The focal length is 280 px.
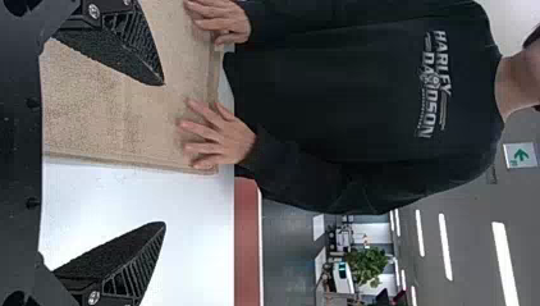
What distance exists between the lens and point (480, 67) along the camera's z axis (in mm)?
566

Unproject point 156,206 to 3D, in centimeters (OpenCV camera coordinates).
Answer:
(-15.6, 7.4, 38.3)

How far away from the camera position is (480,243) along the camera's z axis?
3880 millimetres

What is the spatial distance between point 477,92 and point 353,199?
33.5 cm

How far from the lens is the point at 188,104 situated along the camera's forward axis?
458 millimetres

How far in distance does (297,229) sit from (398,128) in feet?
14.933

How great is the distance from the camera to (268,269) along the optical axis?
128.01 inches

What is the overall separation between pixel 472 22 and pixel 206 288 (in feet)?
2.493

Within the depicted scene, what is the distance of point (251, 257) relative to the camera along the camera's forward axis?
2.733m

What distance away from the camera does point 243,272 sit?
2719mm

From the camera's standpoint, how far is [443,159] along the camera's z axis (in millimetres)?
565

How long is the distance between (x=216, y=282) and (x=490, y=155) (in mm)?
607

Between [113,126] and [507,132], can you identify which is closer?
[113,126]

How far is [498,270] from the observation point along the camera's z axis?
3.438 m

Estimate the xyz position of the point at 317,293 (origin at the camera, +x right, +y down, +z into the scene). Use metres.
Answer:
(1.080, 3.174, 6.221)

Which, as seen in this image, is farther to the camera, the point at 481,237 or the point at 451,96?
the point at 481,237

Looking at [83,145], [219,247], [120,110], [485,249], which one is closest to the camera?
[83,145]

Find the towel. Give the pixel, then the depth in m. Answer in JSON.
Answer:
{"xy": [113, 120], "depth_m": 0.319}
